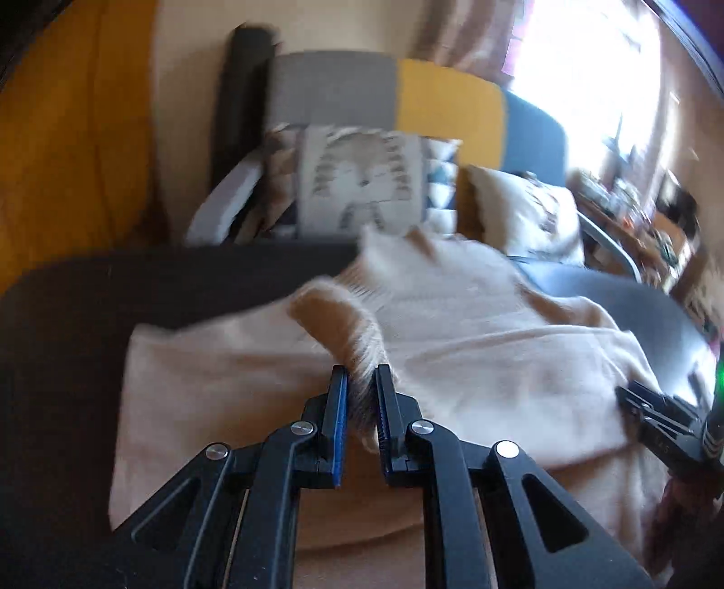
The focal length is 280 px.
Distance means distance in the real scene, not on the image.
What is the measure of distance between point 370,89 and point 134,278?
75.0cm

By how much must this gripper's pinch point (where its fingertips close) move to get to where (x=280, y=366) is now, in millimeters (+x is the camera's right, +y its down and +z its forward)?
(-53, 8, 55)

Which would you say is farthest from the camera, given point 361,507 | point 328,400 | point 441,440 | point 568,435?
point 568,435

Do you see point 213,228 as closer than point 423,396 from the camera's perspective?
No

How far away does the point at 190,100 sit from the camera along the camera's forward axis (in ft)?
2.233

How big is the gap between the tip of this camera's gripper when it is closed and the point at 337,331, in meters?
0.024

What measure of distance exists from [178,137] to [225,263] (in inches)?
36.87

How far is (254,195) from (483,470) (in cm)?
77.8

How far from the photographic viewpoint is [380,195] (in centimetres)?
65.9

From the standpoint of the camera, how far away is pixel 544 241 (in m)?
0.735

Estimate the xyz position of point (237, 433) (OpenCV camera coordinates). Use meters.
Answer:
(-0.073, 0.078, 0.144)

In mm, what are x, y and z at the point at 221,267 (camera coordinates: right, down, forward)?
(-153, -40, 285)

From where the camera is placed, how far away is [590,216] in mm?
1024

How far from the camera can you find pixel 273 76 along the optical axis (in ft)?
1.894

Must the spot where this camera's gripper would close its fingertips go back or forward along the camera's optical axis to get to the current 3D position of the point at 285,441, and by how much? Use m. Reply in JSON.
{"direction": "back", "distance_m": 0.061}

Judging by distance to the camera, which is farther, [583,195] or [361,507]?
[583,195]

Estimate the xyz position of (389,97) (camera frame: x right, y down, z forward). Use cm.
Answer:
(9.2, -59.4, 64.0)

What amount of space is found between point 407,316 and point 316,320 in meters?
0.111

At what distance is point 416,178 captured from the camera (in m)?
0.660

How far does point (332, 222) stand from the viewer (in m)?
0.666

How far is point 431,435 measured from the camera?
7.2 centimetres

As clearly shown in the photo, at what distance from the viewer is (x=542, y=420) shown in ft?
0.540

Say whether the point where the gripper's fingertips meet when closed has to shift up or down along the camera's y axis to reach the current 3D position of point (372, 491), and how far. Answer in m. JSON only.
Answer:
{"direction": "down", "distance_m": 0.071}

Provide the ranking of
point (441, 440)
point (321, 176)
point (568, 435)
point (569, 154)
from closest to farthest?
point (441, 440)
point (568, 435)
point (321, 176)
point (569, 154)

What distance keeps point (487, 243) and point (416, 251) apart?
55.8 cm

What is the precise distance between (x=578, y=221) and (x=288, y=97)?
111.1cm

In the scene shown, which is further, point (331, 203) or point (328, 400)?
point (331, 203)
